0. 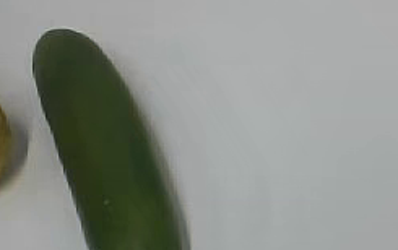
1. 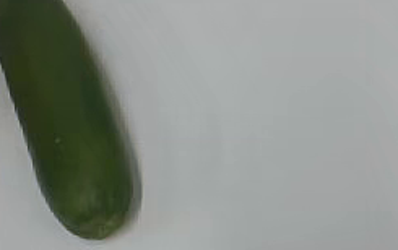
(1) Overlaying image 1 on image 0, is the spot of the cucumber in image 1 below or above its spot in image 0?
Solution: above
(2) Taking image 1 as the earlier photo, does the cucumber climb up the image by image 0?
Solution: no
